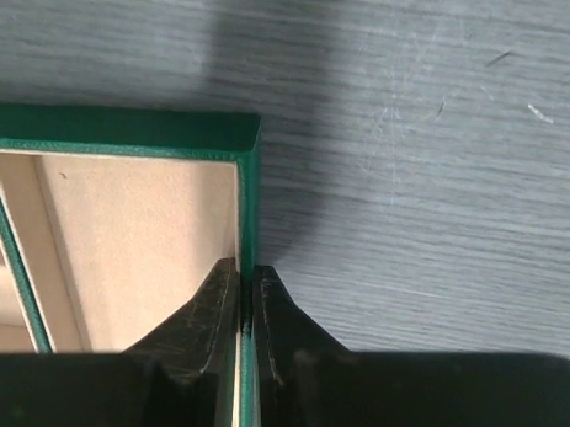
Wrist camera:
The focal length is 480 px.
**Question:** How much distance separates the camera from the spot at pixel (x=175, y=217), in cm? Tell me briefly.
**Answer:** That's 14.3 cm.

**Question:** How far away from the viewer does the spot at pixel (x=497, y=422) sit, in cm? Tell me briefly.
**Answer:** 3.3 cm from the camera.

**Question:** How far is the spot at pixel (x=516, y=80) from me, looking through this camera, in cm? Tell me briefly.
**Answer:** About 12.2 cm.

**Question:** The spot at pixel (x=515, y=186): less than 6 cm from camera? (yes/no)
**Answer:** No

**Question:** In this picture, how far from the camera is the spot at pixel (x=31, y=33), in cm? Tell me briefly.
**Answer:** It's about 12.0 cm away.

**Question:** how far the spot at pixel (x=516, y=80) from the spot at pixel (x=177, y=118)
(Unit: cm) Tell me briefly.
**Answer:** 8.6 cm

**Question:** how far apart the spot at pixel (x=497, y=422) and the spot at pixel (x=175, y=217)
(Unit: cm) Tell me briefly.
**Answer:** 12.1 cm or so.

